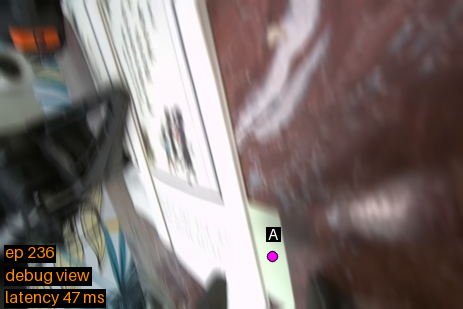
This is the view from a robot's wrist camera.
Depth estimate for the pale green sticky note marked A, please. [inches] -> ~4.6 inches
